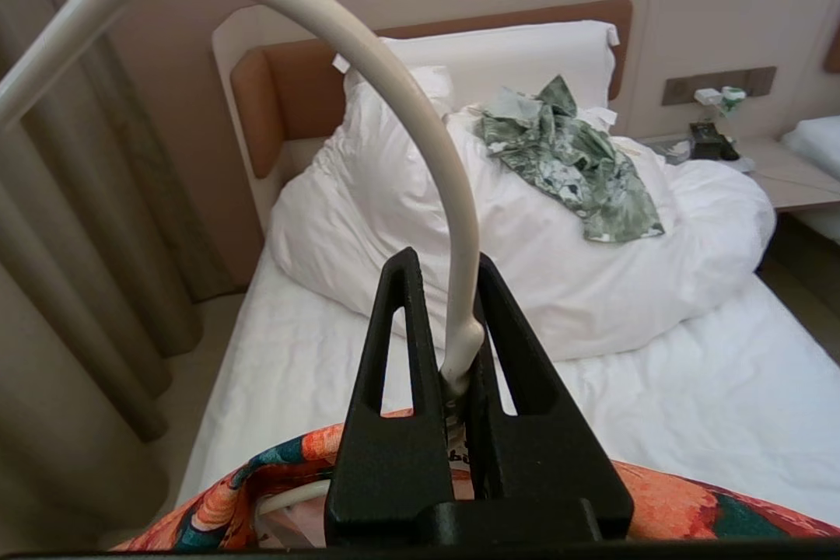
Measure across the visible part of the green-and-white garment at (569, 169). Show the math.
Actual size ~ 40.3 cm
Edges: (505, 93), (629, 240)
Size in the image = sqrt((629 - 505)**2 + (240 - 93)**2) = 192 px
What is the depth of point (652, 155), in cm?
125.4
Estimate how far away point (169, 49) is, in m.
1.635
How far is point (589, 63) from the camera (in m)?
1.465
